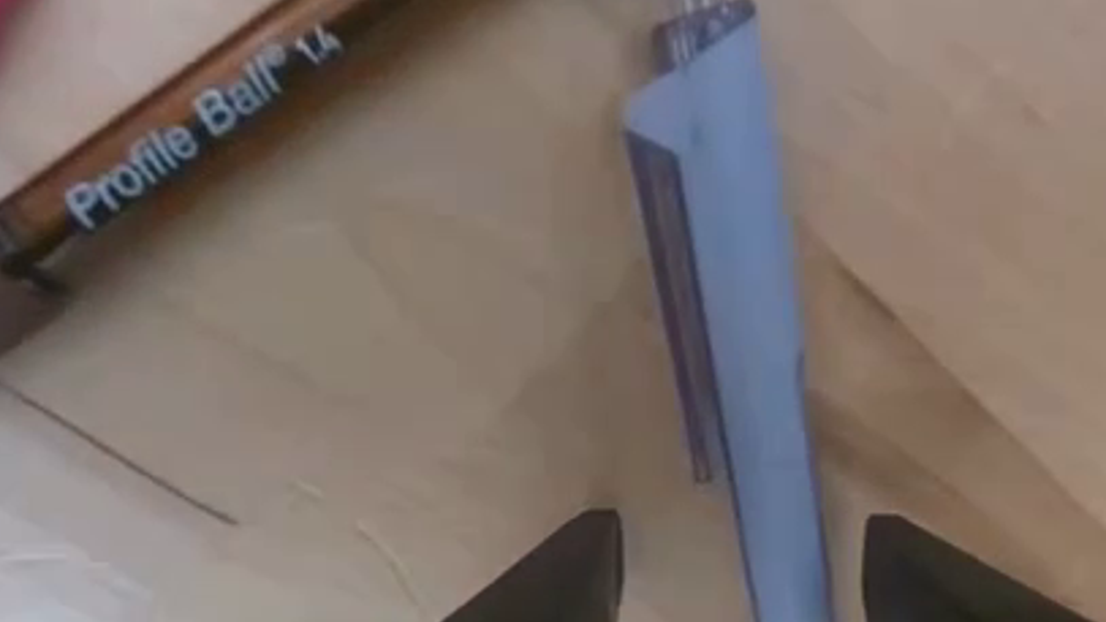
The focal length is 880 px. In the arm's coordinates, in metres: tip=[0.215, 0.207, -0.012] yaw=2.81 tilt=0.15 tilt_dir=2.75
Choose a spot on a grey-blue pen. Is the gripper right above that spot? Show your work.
Grey-blue pen: pixel (751, 427)
Where the gripper would land: (759, 552)
Error right in the picture ≈ -0.003 m
Error up in the picture ≈ 0.018 m
Picture right, in the arm's axes = (cos(yaw), sin(yaw)) = (cos(2.81), sin(2.81)) = (-0.946, 0.326)
Picture up, in the arm's axes = (-sin(yaw), cos(yaw)) = (-0.326, -0.946)
Move = error right · picture right + error up · picture up = -0.003 · (-0.946, 0.326) + 0.018 · (-0.326, -0.946) = (-0.003, -0.018) m
Target = tip + move = (0.215, 0.207) + (-0.003, -0.018) = (0.212, 0.189) m
Distance to move = √((-0.003)² + (-0.018)²) = 0.018 m
Lined up (within 0.02 m)? 0.018 < 0.02, so yes
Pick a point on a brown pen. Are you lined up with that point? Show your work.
Brown pen: pixel (161, 142)
Where the gripper would land: (759, 552)
Error right in the picture ≈ -0.057 m
Error up in the picture ≈ 0.050 m
Picture right, in the arm's axes = (cos(yaw), sin(yaw)) = (cos(2.81), sin(2.81)) = (-0.946, 0.326)
Picture up, in the arm's axes = (-sin(yaw), cos(yaw)) = (-0.326, -0.946)
Move = error right · picture right + error up · picture up = -0.057 · (-0.946, 0.326) + 0.050 · (-0.326, -0.946) = (0.038, -0.066) m
Target = tip + move = (0.215, 0.207) + (0.038, -0.066) = (0.253, 0.141) m
Distance to move = √(0.038² + (-0.066)²) = 0.076 m
Lined up (within 0.02 m)? 0.076 ≥ 0.02, so no
